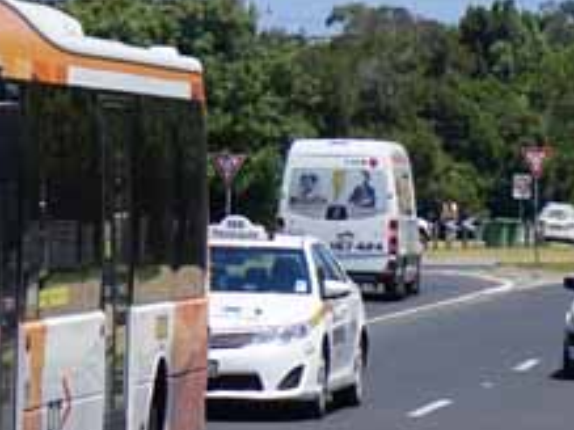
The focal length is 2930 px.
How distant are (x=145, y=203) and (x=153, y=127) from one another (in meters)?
0.60

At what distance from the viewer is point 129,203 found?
1769 cm

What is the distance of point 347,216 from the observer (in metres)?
54.6

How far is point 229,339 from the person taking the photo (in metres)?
26.2

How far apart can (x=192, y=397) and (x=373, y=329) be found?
1008 inches

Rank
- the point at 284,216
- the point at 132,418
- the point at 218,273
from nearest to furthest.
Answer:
the point at 132,418 → the point at 218,273 → the point at 284,216

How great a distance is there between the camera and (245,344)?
2615 centimetres

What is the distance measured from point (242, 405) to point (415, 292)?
3088 centimetres

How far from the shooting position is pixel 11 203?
1503cm

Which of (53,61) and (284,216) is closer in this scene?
(53,61)

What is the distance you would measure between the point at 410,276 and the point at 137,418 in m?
39.4

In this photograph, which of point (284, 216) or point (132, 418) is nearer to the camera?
point (132, 418)

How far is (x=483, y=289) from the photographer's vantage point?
60491mm

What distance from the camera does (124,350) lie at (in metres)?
17.6

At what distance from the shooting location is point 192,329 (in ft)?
64.6

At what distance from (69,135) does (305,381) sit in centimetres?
1010

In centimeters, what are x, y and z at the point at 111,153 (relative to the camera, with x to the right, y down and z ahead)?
(-104, -36, 1735)

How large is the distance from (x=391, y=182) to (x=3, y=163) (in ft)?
134

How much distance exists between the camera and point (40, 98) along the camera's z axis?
621 inches

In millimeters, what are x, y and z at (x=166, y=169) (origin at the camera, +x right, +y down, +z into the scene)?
(-775, -295, 18863)

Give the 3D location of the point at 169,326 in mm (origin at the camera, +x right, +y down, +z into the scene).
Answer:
(-757, 717, 18849)

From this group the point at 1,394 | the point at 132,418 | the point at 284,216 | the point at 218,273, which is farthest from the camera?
the point at 284,216

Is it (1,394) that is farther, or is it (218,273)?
(218,273)
